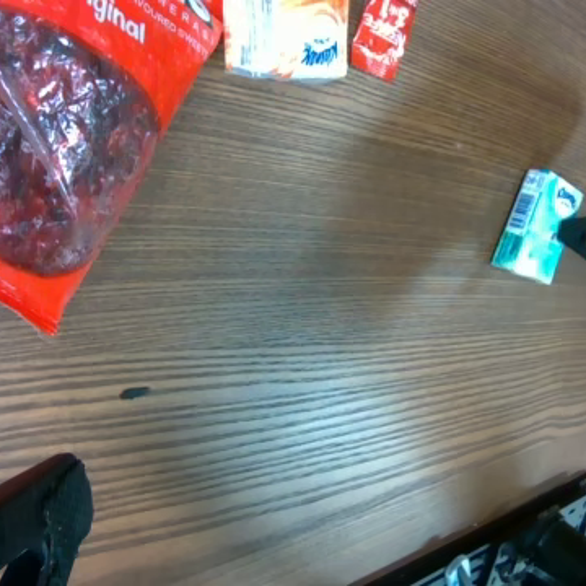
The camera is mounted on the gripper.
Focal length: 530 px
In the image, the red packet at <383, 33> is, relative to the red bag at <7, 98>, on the right.
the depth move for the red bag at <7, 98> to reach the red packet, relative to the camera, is farther
